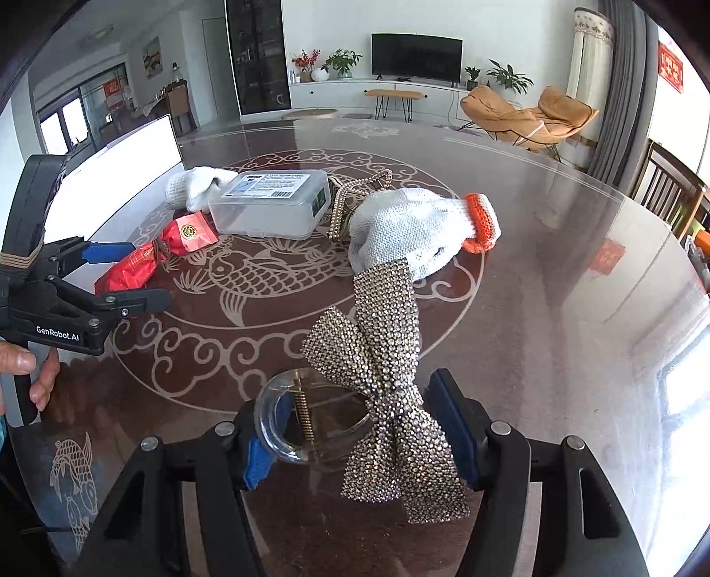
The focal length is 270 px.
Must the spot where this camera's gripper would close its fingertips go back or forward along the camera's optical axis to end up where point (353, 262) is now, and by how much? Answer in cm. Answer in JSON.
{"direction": "forward", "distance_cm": 4.2}

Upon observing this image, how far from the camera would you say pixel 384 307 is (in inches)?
4.00

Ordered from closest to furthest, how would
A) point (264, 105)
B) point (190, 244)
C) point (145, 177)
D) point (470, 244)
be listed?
point (470, 244)
point (190, 244)
point (145, 177)
point (264, 105)

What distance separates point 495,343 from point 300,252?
141mm

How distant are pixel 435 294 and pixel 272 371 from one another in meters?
0.10

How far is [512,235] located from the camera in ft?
0.66

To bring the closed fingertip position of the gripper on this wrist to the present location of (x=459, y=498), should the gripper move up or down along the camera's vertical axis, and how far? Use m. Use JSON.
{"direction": "down", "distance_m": 0.026}

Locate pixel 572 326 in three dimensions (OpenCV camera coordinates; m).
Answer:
(0.142, 0.015, 0.141)

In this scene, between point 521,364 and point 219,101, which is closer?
point 521,364

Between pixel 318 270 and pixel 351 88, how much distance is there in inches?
115.82

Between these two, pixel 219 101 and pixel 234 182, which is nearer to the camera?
pixel 234 182

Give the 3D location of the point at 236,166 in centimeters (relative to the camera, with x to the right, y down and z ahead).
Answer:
(-16.7, -18.7, 31.2)

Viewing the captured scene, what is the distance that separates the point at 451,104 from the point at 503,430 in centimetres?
280.9

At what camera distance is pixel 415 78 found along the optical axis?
6.658 ft

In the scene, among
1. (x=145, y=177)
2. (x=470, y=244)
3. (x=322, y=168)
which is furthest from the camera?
(x=145, y=177)

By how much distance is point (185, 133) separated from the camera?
295.3 cm

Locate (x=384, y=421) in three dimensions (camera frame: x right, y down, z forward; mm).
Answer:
(8, 39, 84)

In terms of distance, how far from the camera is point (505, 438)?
6.8 centimetres

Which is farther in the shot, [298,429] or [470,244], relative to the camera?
[470,244]

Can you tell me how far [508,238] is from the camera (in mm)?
197

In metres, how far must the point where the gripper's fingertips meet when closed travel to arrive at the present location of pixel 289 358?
0.04

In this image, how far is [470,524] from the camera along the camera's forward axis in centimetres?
8.1

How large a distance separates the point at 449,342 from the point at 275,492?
0.11 m

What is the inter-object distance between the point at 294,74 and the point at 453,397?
3457 mm

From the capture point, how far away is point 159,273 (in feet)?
0.60

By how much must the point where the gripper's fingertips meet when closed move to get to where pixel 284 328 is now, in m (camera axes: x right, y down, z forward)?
(-0.042, -0.023, 0.019)

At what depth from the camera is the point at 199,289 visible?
0.17 meters
